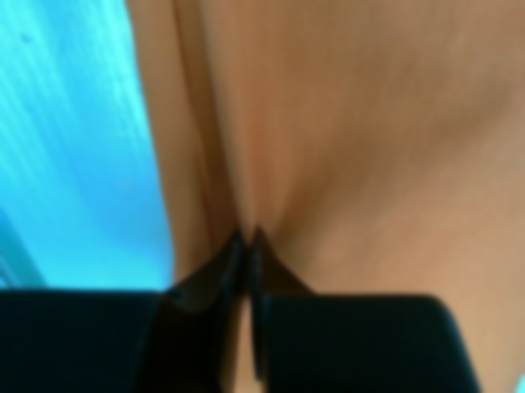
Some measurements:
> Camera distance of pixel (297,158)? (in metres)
It's about 0.129m away.
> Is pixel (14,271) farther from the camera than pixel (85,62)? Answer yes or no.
Yes
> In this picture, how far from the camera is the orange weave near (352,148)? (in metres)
Looks like 0.126m.
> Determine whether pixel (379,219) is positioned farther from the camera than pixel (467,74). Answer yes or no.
Yes
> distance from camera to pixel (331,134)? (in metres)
That's 0.124m.
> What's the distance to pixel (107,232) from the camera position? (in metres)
Approximately 0.141m.
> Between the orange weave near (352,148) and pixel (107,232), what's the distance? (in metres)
Roughly 0.111m.
